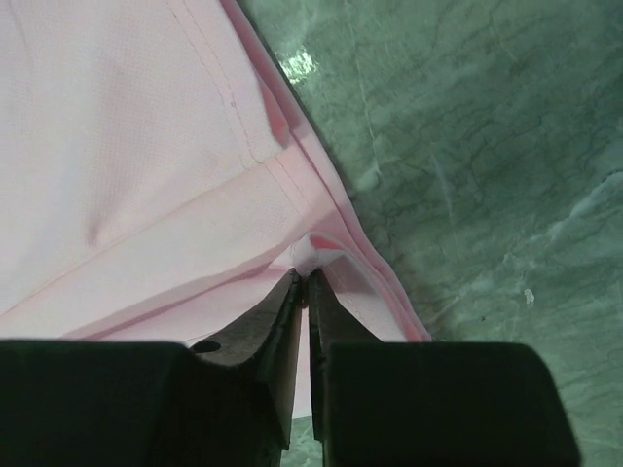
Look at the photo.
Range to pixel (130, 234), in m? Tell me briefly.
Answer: 0.183 metres.
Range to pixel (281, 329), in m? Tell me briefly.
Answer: 0.103 metres.
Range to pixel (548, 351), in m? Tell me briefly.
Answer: 0.170 metres.
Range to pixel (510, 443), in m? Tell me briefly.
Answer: 0.029 metres.
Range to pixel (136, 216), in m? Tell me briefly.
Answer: 0.176 metres.
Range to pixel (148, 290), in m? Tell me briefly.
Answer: 0.200 metres.
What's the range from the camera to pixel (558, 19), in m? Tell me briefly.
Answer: About 0.113 metres.
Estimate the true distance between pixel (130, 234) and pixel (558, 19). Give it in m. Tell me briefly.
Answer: Best guess: 0.188 metres.
